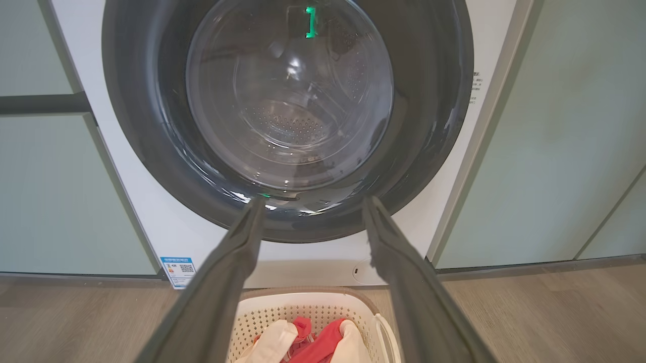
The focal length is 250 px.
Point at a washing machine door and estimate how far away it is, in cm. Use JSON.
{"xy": [151, 125], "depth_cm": 35.4}
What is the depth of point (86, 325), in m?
0.555
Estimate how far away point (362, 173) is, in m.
0.411
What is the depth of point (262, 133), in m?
0.411
